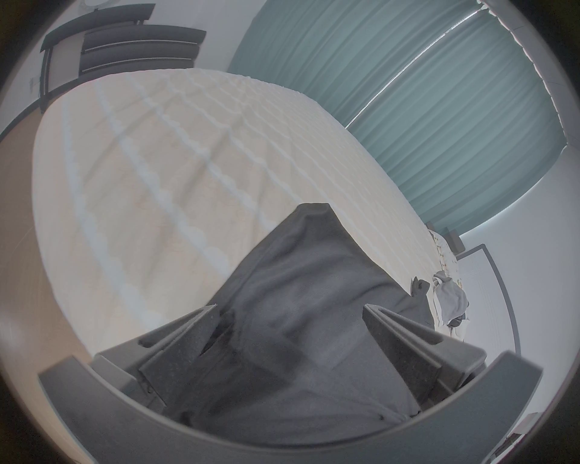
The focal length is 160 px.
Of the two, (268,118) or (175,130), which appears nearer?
(175,130)

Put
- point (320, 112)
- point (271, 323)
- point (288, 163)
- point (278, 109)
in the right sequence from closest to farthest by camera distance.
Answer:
point (271, 323)
point (288, 163)
point (278, 109)
point (320, 112)

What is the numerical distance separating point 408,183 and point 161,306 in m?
1.848

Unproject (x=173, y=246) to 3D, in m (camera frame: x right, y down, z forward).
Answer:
(-0.105, 0.013, 0.122)

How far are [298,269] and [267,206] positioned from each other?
3.59 inches

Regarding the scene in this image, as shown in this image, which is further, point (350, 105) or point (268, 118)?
point (350, 105)

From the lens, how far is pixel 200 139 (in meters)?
0.191

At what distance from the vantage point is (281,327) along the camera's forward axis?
134 mm

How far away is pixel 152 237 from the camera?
0.369 feet

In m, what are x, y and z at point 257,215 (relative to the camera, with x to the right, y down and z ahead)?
(-0.039, -0.020, 0.190)

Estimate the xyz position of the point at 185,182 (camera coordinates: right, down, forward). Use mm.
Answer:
(-117, -55, 152)

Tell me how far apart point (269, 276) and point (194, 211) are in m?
0.103

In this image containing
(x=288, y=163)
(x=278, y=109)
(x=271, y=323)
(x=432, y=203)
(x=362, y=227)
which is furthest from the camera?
(x=432, y=203)

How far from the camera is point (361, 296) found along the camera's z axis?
8.44 inches

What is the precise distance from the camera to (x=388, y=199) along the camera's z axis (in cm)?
61.2

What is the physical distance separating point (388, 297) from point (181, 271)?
12.90 inches

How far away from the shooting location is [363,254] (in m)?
0.266

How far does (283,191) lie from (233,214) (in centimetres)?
9.6

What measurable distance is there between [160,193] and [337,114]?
5.502 feet

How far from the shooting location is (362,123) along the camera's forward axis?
3.941 feet

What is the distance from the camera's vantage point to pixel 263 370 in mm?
103

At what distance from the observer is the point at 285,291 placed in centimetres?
15.5

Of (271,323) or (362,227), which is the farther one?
(362,227)
